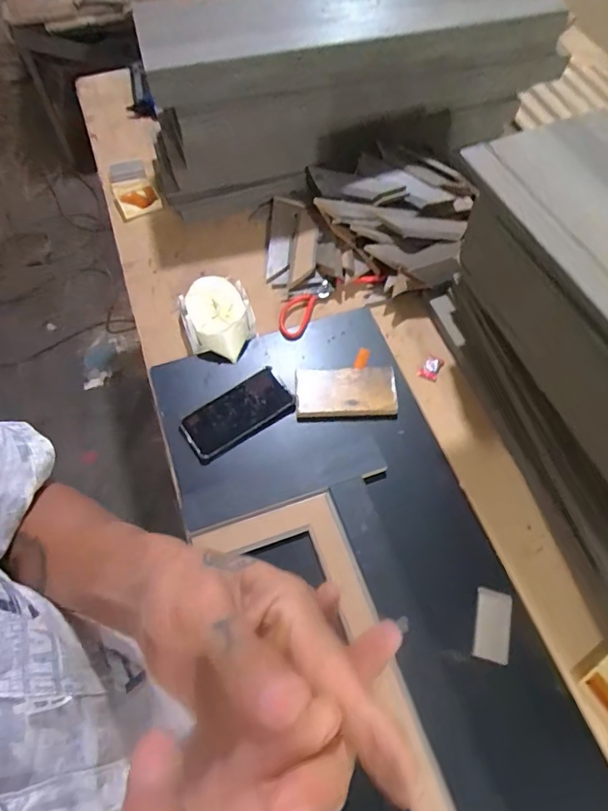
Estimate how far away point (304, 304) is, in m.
0.82
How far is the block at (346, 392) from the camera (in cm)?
74.3
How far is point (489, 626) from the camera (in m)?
0.60
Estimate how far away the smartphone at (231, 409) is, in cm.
72.0
